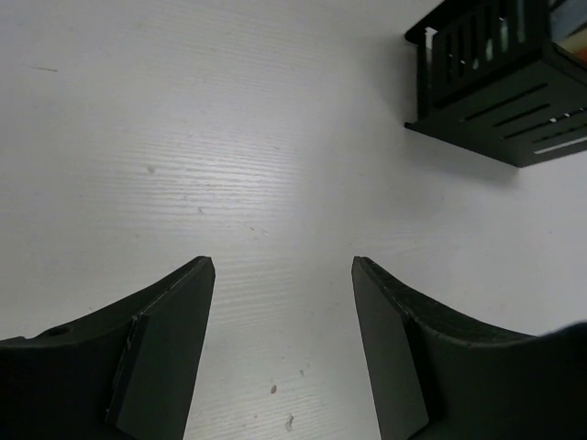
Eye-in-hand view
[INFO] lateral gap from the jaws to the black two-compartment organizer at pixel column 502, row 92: 16.9 centimetres to the right
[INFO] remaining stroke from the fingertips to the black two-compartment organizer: 17.5 centimetres
